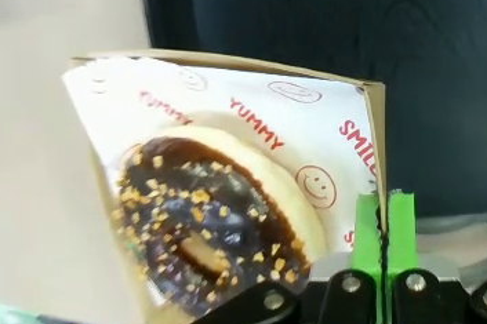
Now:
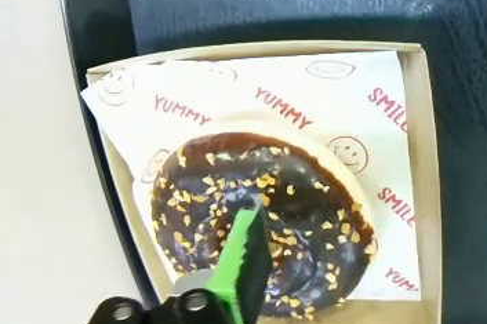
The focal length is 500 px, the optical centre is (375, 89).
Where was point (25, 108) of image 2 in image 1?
[76, 55]
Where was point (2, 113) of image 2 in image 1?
[50, 64]
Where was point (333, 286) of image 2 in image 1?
hidden
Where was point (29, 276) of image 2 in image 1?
[65, 224]
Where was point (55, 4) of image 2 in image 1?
out of view
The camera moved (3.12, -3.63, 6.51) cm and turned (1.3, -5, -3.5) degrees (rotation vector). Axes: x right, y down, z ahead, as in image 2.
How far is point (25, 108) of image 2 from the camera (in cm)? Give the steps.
Same point in image 1: (76, 55)
Lens distortion: too large to triangulate
Depth: about 23.2 cm
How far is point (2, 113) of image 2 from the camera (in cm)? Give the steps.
Same point in image 1: (50, 64)
Lens distortion: too large to triangulate
Depth: about 23.7 cm
